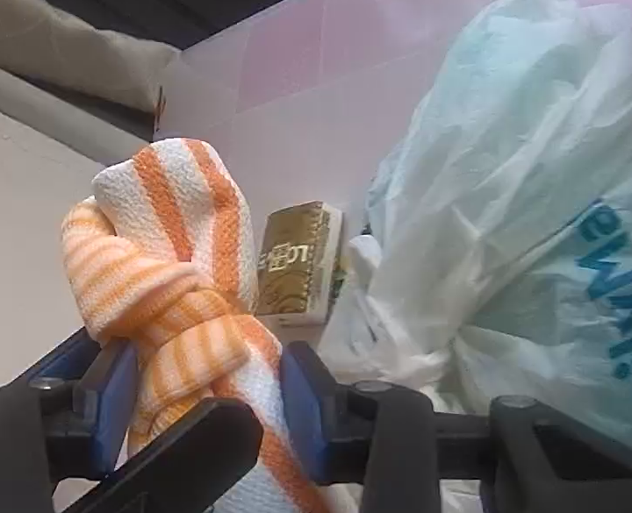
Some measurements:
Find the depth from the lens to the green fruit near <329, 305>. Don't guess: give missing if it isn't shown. missing
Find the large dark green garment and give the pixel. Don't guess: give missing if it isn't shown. missing
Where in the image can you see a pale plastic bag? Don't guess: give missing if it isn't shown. <546, 192>
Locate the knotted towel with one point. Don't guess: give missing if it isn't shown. <168, 299>
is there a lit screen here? No
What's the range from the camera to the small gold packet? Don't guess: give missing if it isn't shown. 44.7 centimeters
